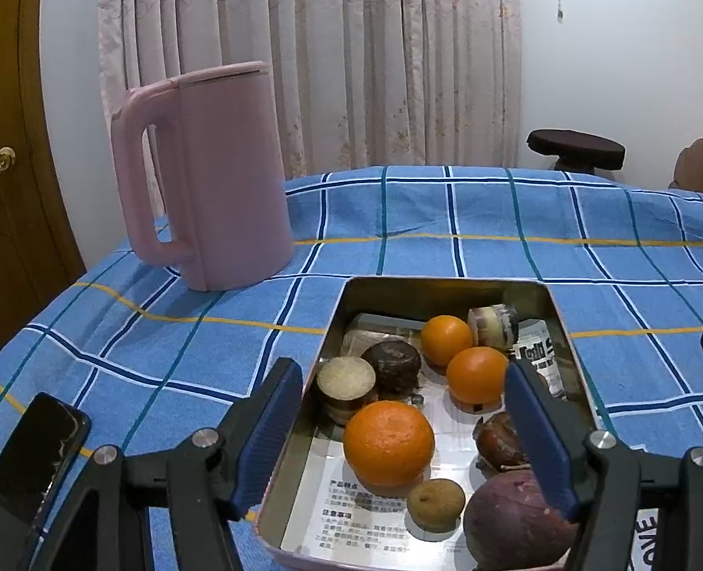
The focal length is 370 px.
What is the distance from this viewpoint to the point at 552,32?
179.1 cm

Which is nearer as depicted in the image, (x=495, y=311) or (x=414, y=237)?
(x=495, y=311)

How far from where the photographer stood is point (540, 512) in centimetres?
10.6

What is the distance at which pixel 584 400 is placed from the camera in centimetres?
15.4

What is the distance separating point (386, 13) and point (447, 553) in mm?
1478

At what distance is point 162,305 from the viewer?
341 mm

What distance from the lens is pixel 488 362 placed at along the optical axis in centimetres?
20.2

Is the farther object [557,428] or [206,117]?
[206,117]

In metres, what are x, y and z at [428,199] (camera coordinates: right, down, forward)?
(0.089, -0.101, 0.415)

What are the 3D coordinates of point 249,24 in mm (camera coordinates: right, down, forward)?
(-308, -701, 801)

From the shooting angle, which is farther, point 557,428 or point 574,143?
point 574,143

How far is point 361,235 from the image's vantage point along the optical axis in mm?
422

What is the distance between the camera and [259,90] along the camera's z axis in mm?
301

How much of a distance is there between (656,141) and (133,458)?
2.808 metres

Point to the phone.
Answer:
[29,480]

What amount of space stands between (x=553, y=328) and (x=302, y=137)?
44.87 inches

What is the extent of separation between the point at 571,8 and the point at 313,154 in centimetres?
211.8

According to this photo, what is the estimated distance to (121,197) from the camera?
258 millimetres
